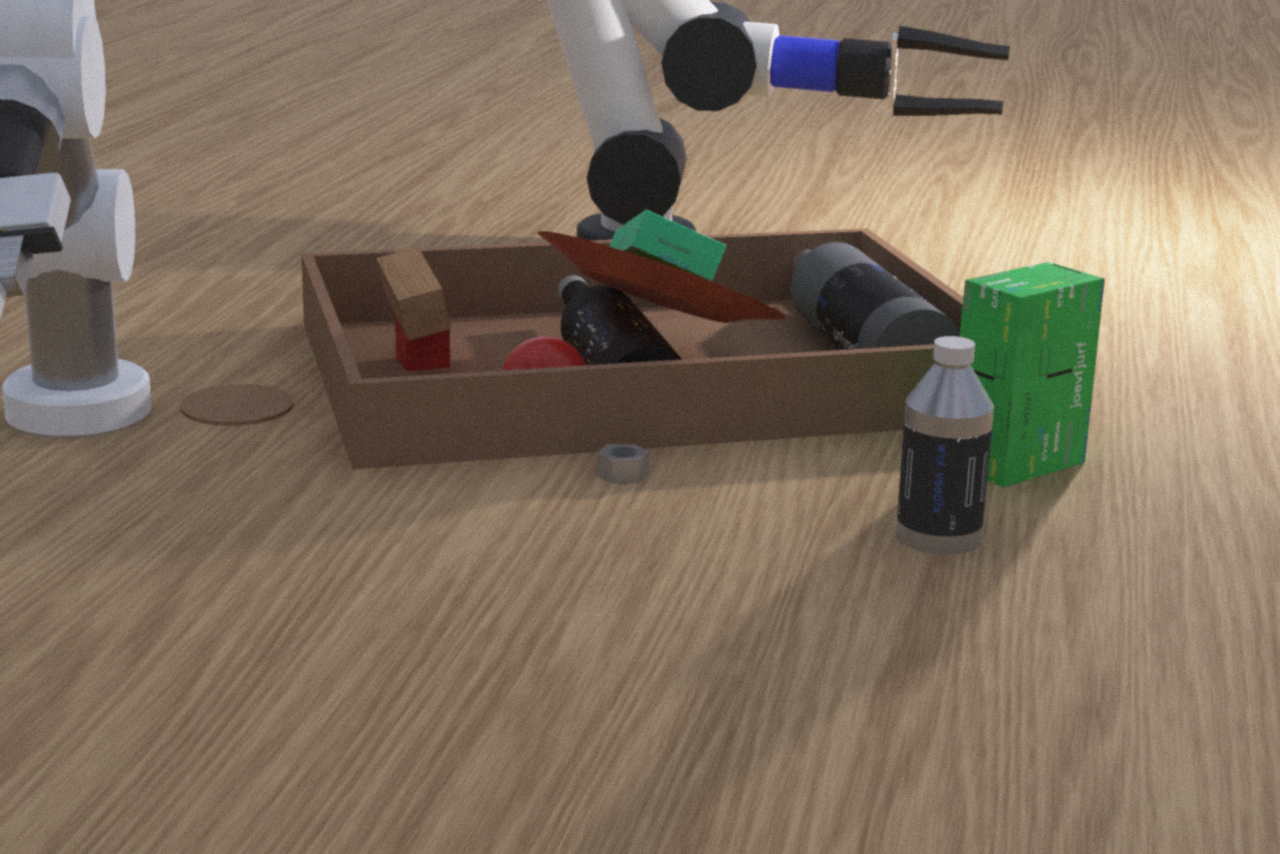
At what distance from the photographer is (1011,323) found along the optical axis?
161.8 centimetres

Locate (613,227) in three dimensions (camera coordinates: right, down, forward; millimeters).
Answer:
(-30, -225, 2265)

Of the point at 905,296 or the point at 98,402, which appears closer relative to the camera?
the point at 98,402

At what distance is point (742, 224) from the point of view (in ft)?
8.019

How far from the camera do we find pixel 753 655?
1.366 m

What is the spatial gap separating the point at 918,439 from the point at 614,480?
27.0cm

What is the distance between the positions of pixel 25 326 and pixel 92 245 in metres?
0.370

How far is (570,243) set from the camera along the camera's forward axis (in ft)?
5.851

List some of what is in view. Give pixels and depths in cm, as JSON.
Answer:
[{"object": "coaster", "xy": [236, 404], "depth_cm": 179.3}, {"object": "bottle", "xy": [945, 455], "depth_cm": 150.4}]

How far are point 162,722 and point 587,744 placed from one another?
267 mm

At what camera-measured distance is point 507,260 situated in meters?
2.047

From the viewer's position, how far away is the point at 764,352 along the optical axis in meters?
1.972

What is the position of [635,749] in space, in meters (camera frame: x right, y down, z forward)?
(-0.003, 0.199, 1.242)

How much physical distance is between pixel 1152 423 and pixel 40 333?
0.982 metres

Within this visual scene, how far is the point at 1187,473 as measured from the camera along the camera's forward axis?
170.3 centimetres

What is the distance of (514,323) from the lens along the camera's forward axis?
80.31 inches

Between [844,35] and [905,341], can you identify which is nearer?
[905,341]
